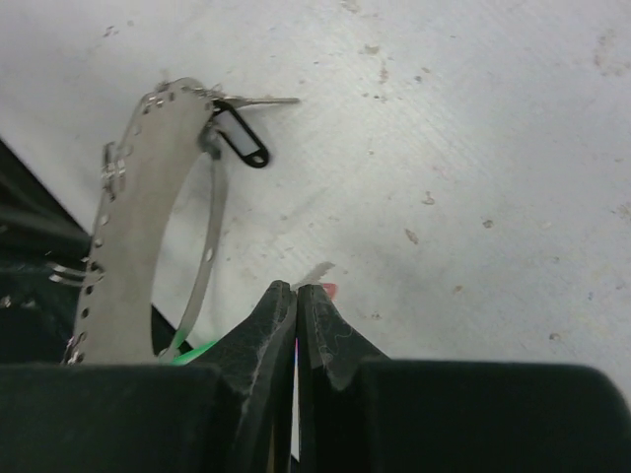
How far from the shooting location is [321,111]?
0.26m

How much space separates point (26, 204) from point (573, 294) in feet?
0.92

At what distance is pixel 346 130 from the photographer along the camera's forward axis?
260mm

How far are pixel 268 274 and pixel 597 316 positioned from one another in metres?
0.20

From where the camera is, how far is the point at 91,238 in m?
0.16

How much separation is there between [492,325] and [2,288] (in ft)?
1.10

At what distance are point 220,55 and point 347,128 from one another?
9.2 centimetres

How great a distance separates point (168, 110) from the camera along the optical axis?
188 millimetres

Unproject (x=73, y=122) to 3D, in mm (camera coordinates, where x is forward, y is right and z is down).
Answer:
(282, -163, -77)

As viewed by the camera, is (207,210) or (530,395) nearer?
(530,395)

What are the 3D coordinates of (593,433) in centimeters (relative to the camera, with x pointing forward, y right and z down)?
(3.1, 2.0, 1.4)

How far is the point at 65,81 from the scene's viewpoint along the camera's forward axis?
280 mm

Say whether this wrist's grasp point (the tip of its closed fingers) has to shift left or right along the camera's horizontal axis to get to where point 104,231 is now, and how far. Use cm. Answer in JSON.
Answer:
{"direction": "left", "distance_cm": 7.4}

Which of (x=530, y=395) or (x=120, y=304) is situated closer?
(x=530, y=395)

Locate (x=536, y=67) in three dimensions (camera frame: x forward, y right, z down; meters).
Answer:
(0.243, 0.125, -0.095)

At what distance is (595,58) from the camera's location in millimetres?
238

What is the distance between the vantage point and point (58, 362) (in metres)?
0.30

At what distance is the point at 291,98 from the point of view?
0.859 feet

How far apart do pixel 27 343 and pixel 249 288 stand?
6.85 inches

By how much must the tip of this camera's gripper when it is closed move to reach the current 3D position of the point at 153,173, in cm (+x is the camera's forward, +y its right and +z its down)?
(3.6, -6.4, -4.5)

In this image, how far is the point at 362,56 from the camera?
10.00 inches

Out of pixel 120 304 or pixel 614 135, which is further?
pixel 614 135

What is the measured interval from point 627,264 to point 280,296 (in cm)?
22.5

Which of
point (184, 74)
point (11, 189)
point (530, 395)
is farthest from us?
point (184, 74)

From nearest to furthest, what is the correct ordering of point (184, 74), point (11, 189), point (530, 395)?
point (530, 395)
point (11, 189)
point (184, 74)

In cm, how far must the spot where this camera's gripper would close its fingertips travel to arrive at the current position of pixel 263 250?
12.8

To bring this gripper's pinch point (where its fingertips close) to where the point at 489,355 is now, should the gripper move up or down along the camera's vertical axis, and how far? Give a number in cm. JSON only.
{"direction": "down", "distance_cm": 5.4}
